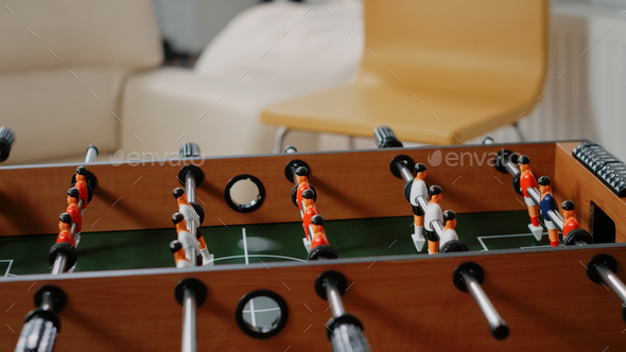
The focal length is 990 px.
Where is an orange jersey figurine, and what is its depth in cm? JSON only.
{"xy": [527, 199], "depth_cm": 83.3}
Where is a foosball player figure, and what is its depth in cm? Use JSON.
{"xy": [417, 210], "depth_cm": 82.0}
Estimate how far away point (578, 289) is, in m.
0.676
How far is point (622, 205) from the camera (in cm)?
76.6
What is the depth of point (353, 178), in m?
0.875
